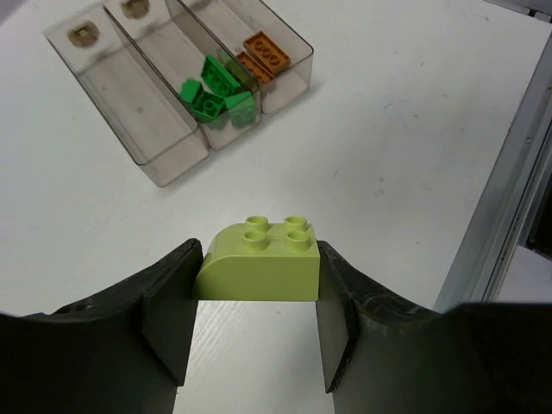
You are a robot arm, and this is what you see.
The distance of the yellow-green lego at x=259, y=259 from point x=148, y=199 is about 30.9 cm.
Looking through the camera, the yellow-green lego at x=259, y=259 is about 11.9 cm away.
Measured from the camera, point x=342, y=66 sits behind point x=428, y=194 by 6.4 cm.
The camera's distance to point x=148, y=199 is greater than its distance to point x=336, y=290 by 30.1 cm.
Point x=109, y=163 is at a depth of 41.2 cm.
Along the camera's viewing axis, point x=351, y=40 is 46.4 cm out.
